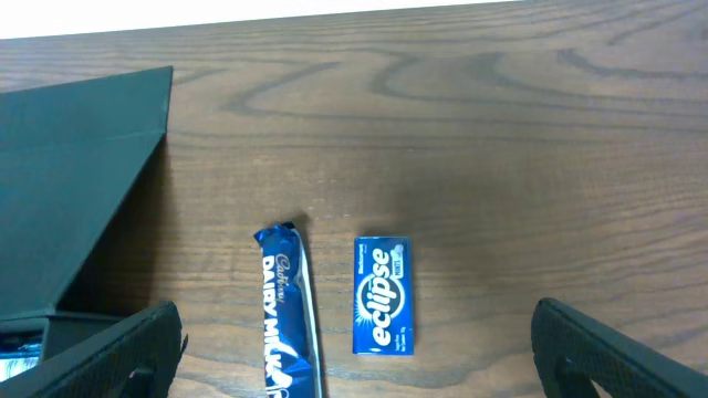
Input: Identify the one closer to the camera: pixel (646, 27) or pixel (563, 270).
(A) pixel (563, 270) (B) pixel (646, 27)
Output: A
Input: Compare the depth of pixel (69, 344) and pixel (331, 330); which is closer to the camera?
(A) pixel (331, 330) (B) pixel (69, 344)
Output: B
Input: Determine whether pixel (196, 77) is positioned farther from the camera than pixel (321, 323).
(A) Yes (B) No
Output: A
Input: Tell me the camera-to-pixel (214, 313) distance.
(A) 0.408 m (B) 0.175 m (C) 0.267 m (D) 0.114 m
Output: C
